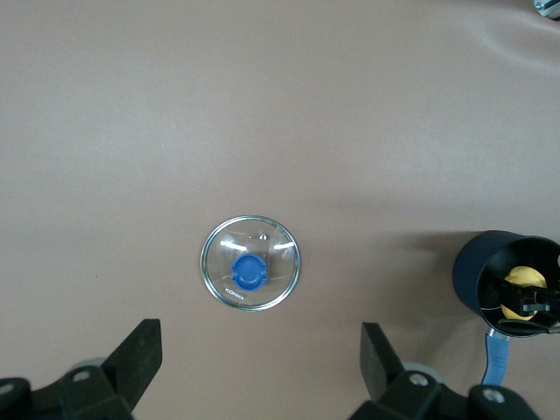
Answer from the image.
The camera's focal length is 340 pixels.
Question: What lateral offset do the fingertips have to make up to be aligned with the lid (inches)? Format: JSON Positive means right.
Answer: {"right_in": -1.7}

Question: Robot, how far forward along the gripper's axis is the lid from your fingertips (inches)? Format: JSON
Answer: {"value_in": 14.5}

